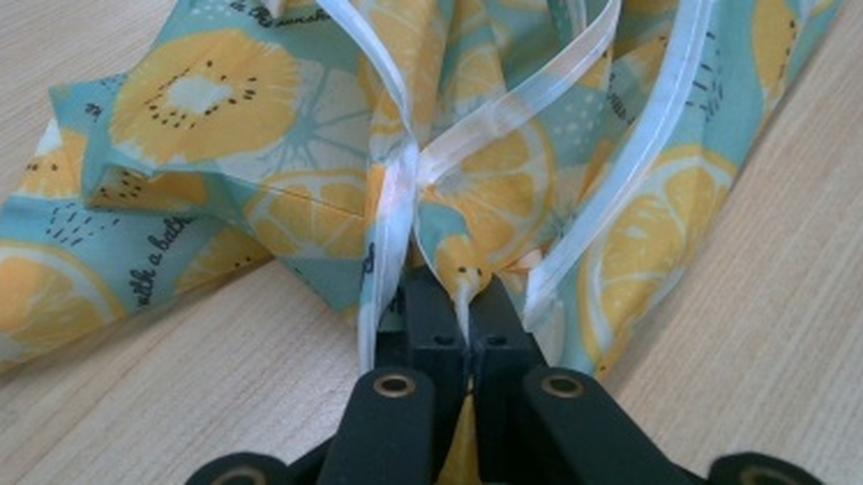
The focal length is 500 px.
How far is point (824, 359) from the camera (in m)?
0.12
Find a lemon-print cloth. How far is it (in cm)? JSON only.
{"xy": [358, 139], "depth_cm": 11.5}
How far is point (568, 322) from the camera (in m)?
0.10
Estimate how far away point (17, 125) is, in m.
0.17
